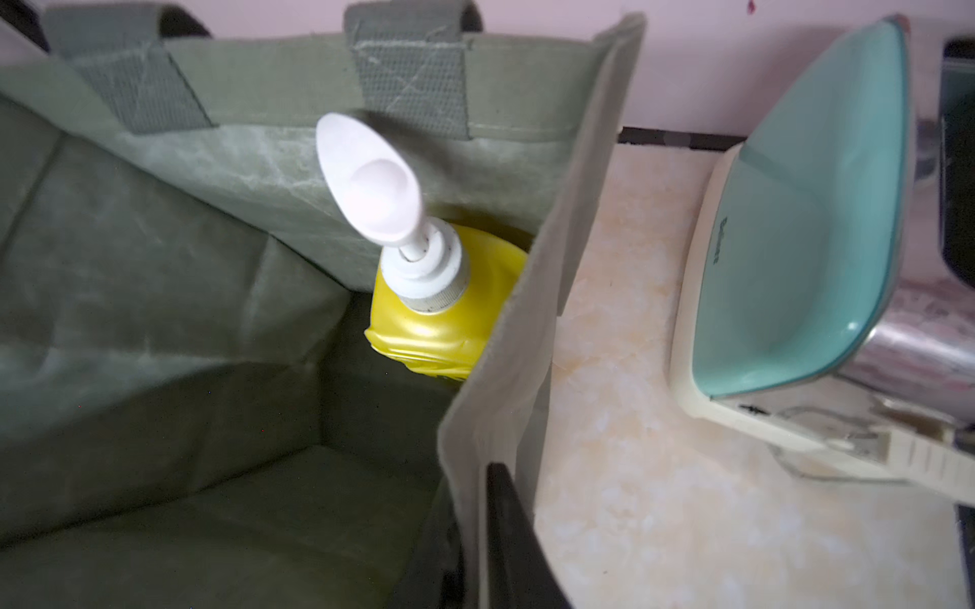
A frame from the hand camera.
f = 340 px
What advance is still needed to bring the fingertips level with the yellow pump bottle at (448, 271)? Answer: 5.8 centimeters forward.
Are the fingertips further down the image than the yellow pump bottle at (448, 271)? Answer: Yes.
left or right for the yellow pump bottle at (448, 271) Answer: My answer: left.
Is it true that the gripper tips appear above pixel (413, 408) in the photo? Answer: No.
